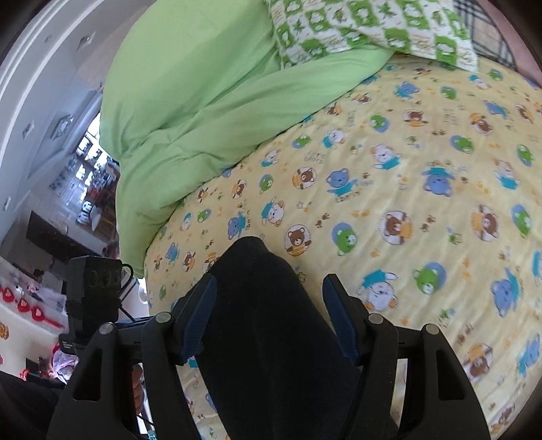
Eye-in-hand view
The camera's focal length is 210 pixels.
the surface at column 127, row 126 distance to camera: 39 cm
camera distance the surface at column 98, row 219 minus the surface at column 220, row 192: 248 cm
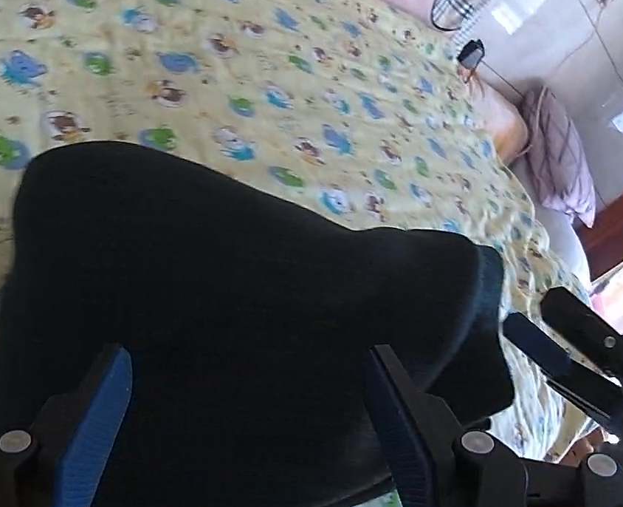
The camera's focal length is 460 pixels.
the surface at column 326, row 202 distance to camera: 34 cm
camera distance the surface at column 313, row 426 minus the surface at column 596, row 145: -141 cm
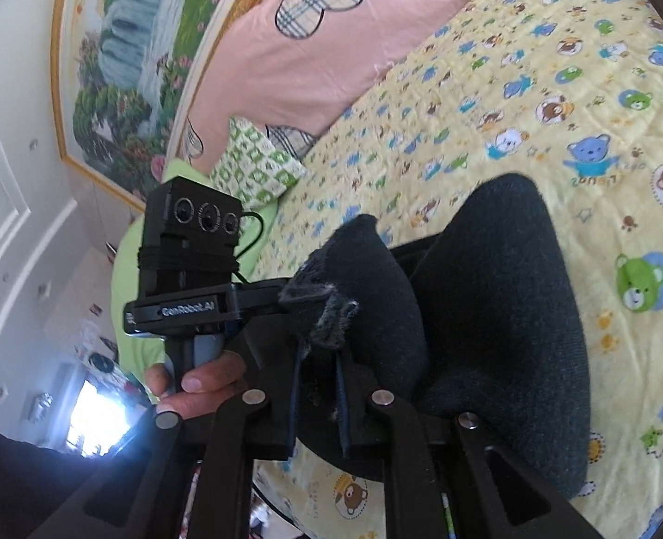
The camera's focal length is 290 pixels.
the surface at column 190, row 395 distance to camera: 15 cm
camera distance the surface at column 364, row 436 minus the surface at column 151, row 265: -9 cm
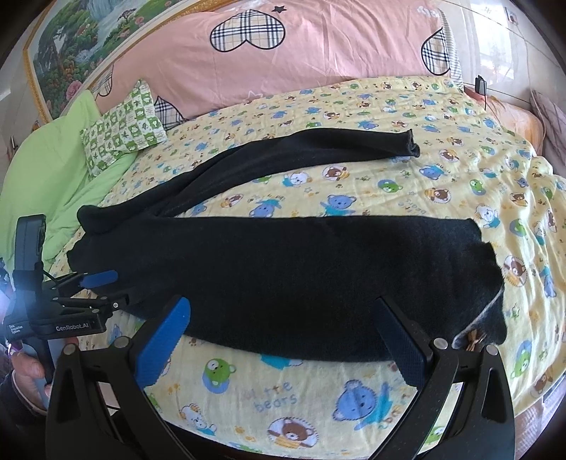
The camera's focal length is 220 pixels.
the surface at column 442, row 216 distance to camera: 16 cm
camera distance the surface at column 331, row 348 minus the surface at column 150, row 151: -47 cm
